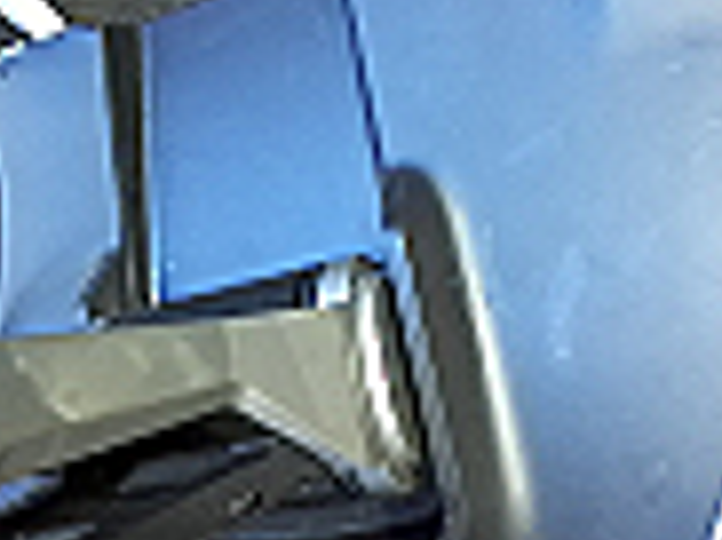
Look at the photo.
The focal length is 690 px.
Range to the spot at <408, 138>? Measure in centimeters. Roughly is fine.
43 cm
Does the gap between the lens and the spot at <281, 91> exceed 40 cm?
Yes
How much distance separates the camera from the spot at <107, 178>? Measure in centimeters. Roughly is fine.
49 cm
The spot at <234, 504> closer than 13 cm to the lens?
No
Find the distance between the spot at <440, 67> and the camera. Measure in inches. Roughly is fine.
17 in
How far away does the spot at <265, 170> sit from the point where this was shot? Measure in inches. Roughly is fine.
19 in
